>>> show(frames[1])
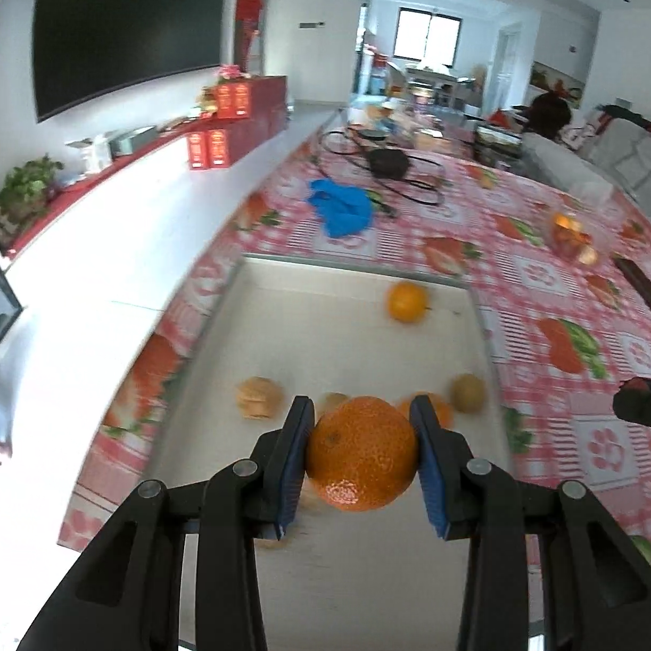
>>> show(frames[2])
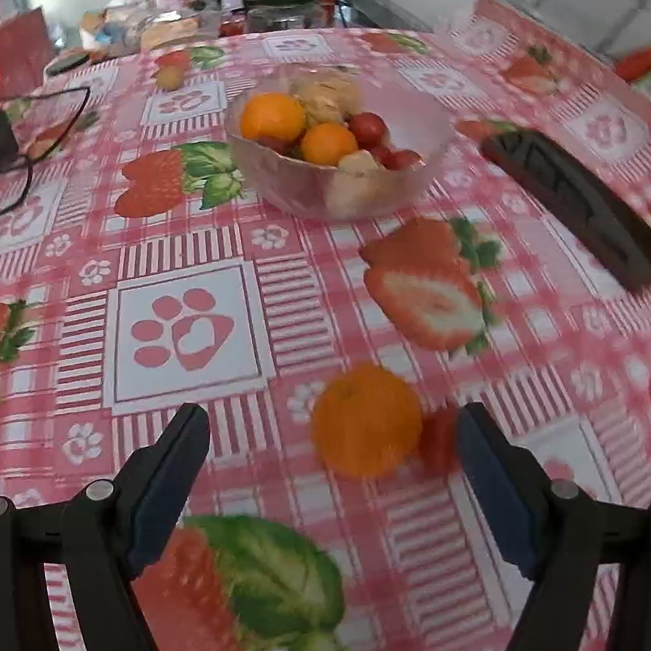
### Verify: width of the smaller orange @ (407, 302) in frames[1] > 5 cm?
no

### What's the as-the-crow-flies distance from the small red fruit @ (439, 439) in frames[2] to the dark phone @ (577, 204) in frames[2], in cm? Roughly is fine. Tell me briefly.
Close to 20 cm.

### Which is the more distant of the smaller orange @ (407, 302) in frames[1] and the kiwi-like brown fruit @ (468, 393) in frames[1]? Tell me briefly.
The smaller orange, it's more distant.

